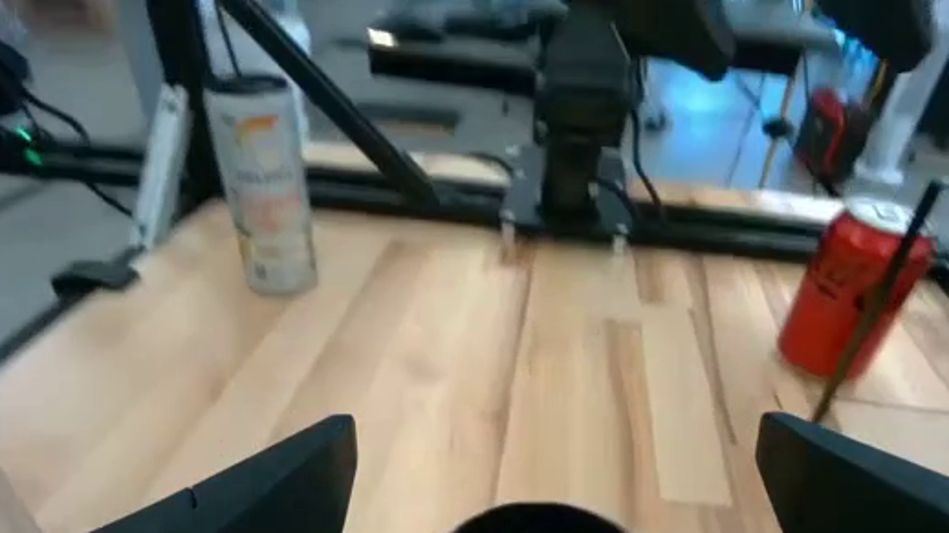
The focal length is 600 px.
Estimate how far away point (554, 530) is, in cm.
13.7
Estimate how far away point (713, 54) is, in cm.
18.7
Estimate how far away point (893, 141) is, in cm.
303.5
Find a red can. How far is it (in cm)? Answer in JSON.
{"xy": [865, 231], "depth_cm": 36.9}
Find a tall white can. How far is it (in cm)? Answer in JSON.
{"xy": [250, 101], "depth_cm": 38.3}
